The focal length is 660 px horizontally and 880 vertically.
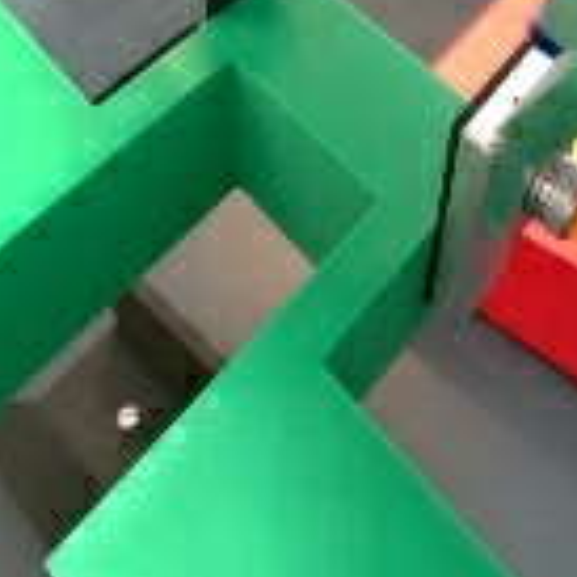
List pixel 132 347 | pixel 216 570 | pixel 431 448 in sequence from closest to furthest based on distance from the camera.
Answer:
pixel 216 570, pixel 431 448, pixel 132 347

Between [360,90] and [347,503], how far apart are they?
7.0cm

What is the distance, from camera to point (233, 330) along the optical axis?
0.351 m

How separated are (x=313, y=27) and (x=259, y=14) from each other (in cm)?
1.3

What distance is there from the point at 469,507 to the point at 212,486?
0.209 m

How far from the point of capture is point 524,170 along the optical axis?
0.111 meters

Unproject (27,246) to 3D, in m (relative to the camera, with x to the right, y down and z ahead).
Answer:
(-0.050, -0.006, 0.128)

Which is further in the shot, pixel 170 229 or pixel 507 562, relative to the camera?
pixel 507 562

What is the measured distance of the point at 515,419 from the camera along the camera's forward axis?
0.997 ft

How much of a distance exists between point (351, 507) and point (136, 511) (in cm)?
3.3

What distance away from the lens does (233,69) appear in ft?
0.481

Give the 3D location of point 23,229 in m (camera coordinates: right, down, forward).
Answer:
(-0.050, -0.008, 0.125)

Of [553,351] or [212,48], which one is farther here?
[553,351]

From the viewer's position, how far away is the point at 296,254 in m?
0.376

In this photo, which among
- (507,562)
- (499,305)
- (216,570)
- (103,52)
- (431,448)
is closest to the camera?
(216,570)

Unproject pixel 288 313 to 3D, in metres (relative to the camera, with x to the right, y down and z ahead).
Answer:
(0.000, 0.003, 0.116)

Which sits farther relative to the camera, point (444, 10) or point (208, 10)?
point (444, 10)

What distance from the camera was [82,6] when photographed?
0.474m

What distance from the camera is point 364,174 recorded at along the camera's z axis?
0.426 ft

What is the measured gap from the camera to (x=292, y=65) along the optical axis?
0.144 m

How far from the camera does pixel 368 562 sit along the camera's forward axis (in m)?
0.097

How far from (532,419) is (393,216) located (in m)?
0.209

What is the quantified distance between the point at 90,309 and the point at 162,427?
6.76 inches
